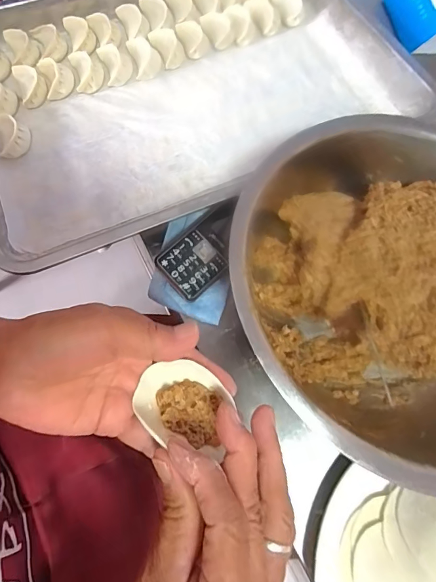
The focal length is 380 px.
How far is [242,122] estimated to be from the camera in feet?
1.380

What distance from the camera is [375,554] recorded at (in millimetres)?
337

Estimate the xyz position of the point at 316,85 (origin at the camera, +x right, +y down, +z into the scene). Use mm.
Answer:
(119, -254, 441)

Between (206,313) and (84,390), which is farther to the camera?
(206,313)

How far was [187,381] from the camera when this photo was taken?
0.888 ft

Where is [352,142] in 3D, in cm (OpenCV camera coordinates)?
(12.6, -14.5, 35.9)

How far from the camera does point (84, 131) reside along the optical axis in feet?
1.270

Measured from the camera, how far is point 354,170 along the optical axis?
40.2cm

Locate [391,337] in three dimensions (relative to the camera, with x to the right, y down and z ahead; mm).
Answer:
(133, 30, 337)

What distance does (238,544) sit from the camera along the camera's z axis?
20.7 cm

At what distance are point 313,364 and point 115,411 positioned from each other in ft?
0.614

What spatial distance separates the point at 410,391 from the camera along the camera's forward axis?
38.0 cm

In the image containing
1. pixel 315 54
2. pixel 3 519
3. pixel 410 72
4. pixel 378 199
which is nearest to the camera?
pixel 3 519

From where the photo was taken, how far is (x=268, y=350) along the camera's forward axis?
11.35 inches

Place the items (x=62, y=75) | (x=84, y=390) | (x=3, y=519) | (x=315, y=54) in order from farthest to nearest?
(x=315, y=54) > (x=62, y=75) > (x=3, y=519) > (x=84, y=390)

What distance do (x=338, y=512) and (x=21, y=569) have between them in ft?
0.770

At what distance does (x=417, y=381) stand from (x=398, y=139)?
0.713 ft

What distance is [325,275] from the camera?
339 millimetres

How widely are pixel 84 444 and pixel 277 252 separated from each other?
25.5 cm

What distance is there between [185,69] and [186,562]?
0.455 meters

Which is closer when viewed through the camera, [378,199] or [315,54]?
[378,199]

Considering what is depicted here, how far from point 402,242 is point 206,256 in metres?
0.161

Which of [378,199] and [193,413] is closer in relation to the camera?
[193,413]
